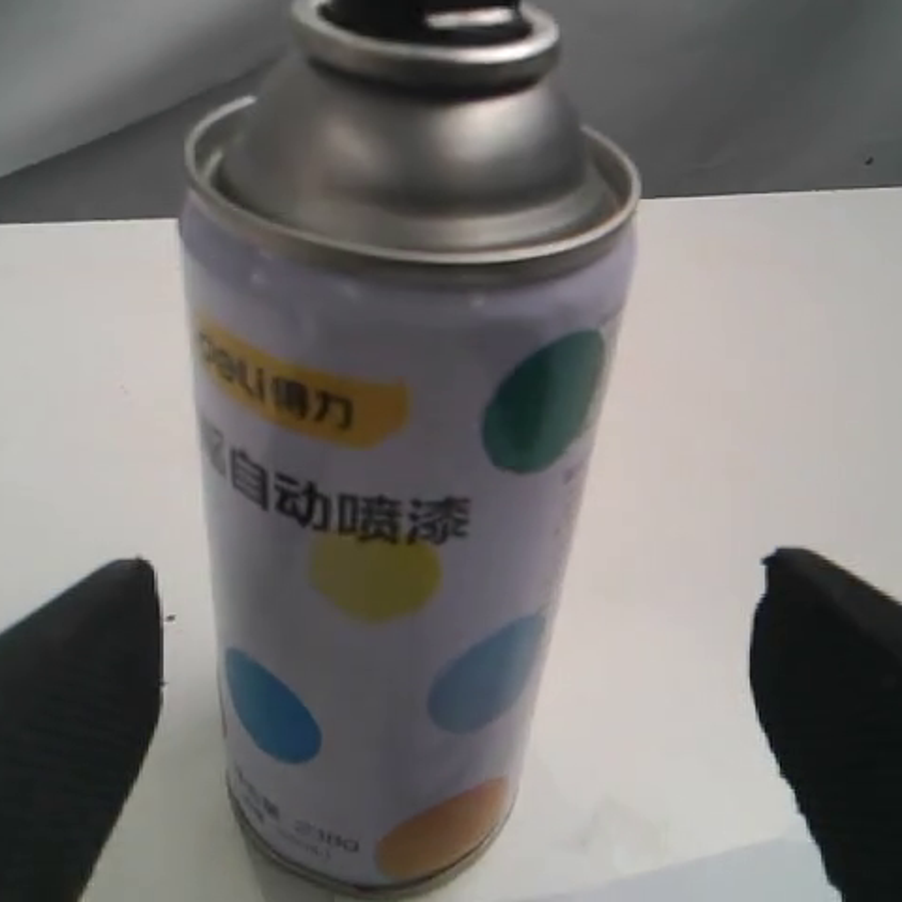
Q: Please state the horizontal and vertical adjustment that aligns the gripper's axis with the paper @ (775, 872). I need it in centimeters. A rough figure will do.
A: right by 6 / down by 8
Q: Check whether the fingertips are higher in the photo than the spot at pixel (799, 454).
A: no
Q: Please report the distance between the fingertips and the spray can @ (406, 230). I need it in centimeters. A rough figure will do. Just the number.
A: 6
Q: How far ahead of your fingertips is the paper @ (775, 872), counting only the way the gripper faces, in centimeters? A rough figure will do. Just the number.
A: 4
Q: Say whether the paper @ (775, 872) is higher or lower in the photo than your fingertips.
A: lower
